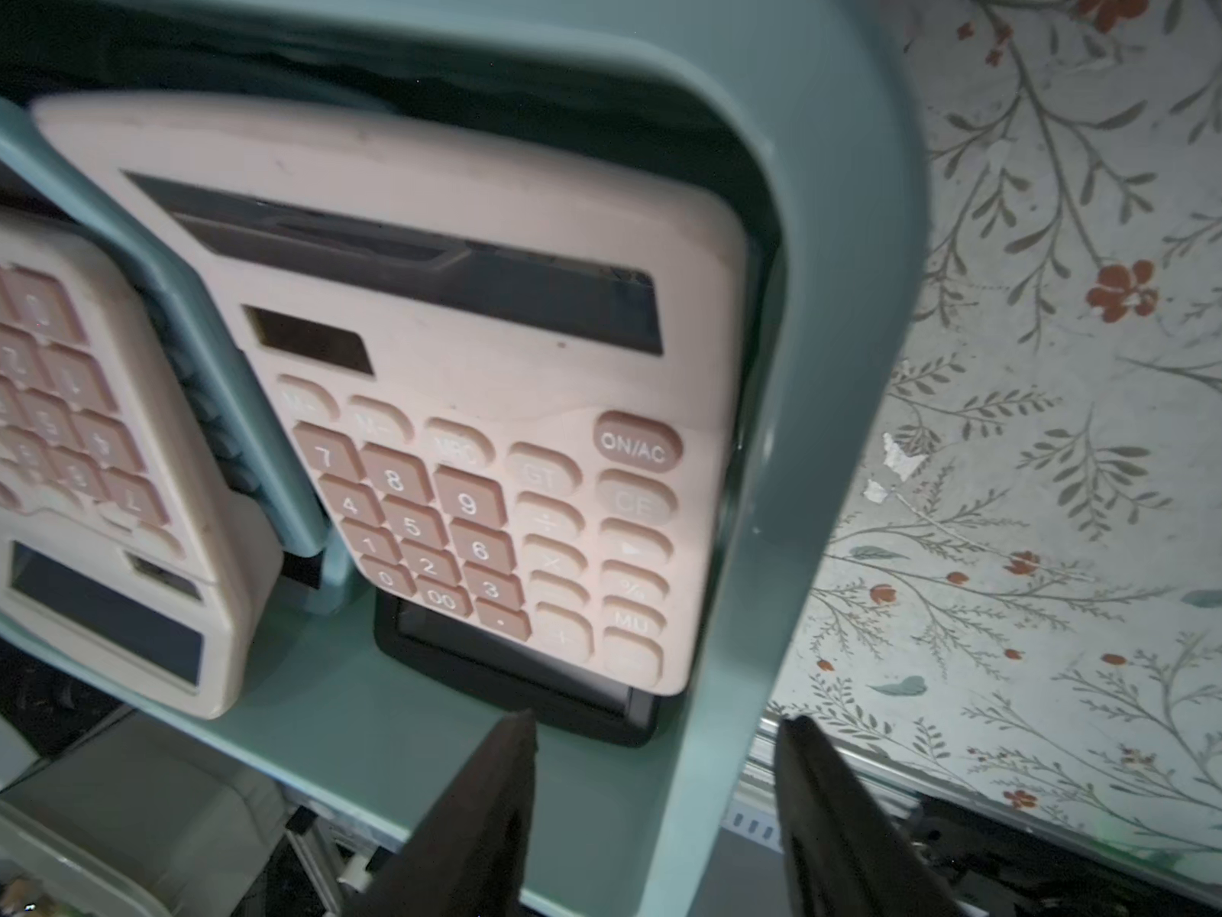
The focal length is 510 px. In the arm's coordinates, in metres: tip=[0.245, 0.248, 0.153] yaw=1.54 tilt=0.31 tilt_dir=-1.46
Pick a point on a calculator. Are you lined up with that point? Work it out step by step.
Calculator: pixel (482, 300)
Spot straight below the gripper: (672, 716)
Gap right in the picture ≈ -0.039 m
Gap up in the picture ≈ 0.068 m
Picture right, in the arm's axes = (cos(yaw), sin(yaw)) = (cos(1.54), sin(1.54)) = (0.031, 1.000)
Picture up, in the arm's axes = (-sin(yaw), cos(yaw)) = (-1.000, 0.031)
Move = gap right * picture right + gap up * picture up = -0.039 * (0.031, 1.000) + 0.068 * (-1.000, 0.031) = (-0.069, -0.037) m
New position = tip + move = (0.245, 0.248) + (-0.069, -0.037) = (0.176, 0.211) m
Length of the move = sqrt((-0.069)^2 + (-0.037)^2) = 0.078 m
Lined up (within 0.02 m)? 0.078 >= 0.02, so no
